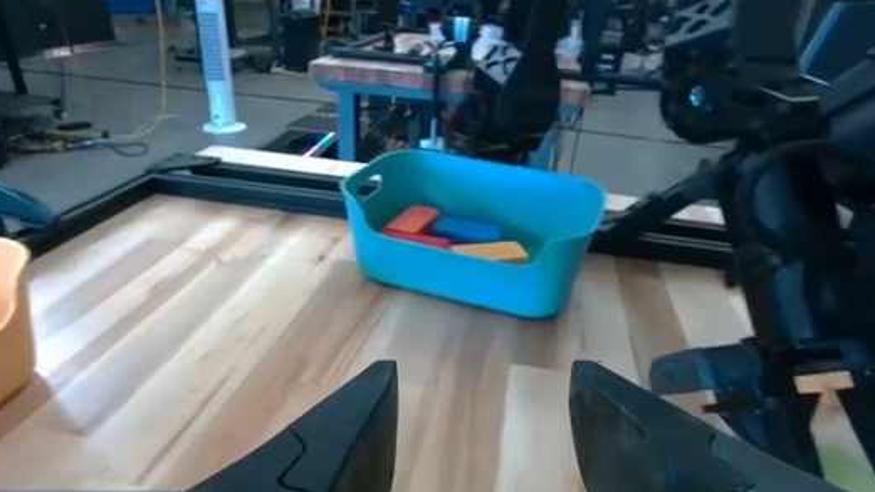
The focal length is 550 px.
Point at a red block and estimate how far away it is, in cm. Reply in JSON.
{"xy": [412, 222], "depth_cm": 49.7}
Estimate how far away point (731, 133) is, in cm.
30.2
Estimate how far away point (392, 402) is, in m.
0.093
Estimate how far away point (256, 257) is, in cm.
48.9
